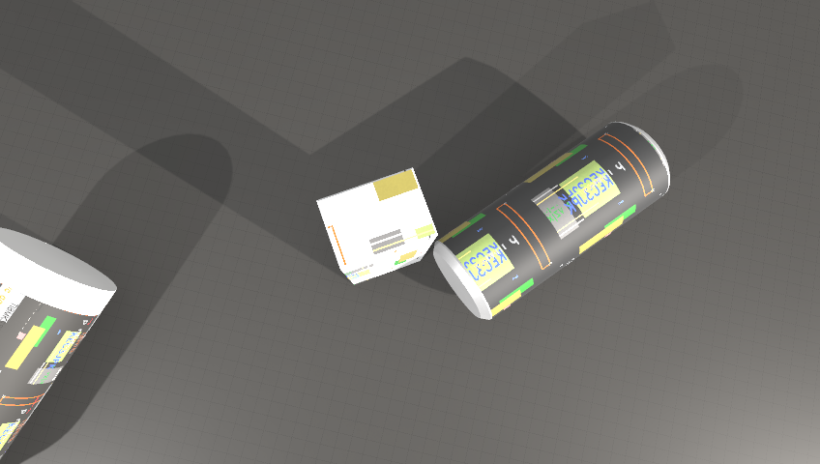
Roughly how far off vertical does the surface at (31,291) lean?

Around 62 deg

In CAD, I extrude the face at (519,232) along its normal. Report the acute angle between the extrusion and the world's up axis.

Around 9 deg

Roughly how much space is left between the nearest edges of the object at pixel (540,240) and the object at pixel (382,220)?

Around 0.6 cm

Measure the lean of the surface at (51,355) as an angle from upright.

Around 16 deg

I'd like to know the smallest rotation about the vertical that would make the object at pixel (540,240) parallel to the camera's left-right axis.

Around 35 deg

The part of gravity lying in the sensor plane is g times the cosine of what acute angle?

Around 81 deg

